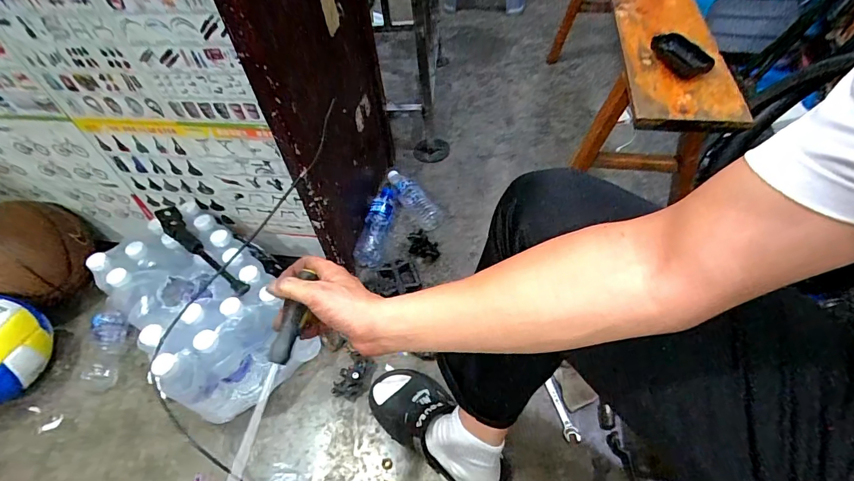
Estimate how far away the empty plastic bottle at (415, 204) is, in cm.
106.2
